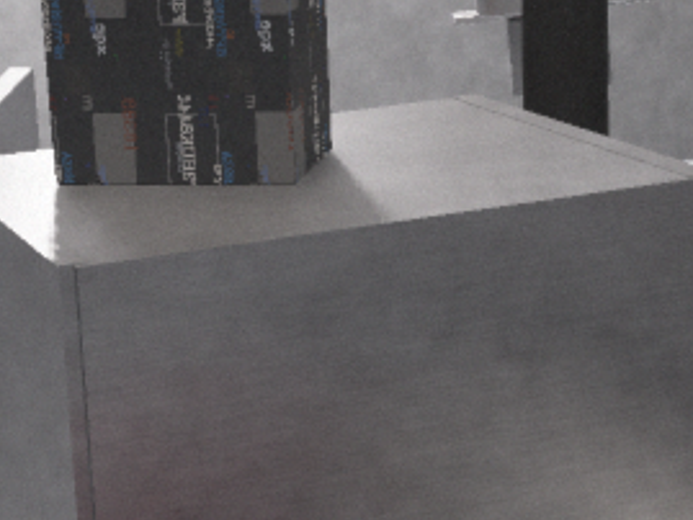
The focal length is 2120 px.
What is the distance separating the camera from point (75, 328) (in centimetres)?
71.5

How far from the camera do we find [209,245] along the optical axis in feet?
2.387

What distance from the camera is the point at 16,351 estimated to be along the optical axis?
2.568 ft

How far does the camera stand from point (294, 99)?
2.655 feet

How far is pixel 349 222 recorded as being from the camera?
2.465 feet

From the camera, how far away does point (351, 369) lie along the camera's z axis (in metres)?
0.756
